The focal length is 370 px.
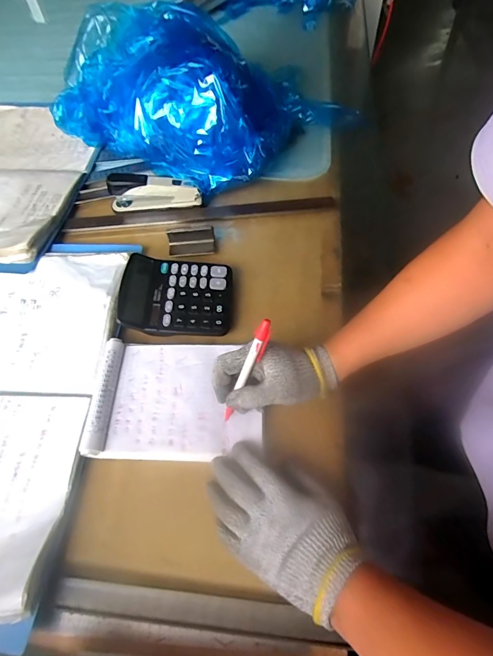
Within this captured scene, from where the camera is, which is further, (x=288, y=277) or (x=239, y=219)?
(x=239, y=219)

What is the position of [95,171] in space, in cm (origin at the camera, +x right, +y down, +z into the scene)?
(-28.2, -29.3, 70.2)

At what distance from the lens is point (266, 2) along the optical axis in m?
1.059

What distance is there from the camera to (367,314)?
40.6 cm

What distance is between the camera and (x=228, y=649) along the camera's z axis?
348 mm

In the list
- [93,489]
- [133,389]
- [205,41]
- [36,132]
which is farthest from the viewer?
[36,132]

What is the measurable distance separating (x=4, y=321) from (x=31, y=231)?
0.495 feet

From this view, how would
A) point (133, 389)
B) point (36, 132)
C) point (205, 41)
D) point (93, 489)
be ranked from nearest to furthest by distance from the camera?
point (93, 489) → point (133, 389) → point (205, 41) → point (36, 132)

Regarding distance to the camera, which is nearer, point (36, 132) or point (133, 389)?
point (133, 389)

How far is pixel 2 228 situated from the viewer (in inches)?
24.35

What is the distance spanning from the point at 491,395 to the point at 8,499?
537 millimetres

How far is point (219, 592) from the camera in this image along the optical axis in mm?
367

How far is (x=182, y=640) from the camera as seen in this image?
0.354 meters

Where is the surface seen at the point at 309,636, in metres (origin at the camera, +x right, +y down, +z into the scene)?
(0.058, 0.283, 0.342)

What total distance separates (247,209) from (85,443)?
42.6 centimetres

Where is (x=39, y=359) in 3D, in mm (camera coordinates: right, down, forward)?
(-271, 41, 491)

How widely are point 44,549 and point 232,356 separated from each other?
0.871 ft

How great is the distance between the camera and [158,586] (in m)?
0.376

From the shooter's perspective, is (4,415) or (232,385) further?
(4,415)

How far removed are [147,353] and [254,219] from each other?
283mm

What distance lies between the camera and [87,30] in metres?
0.661

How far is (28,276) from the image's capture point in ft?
1.842

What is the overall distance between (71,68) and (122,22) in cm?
13.9
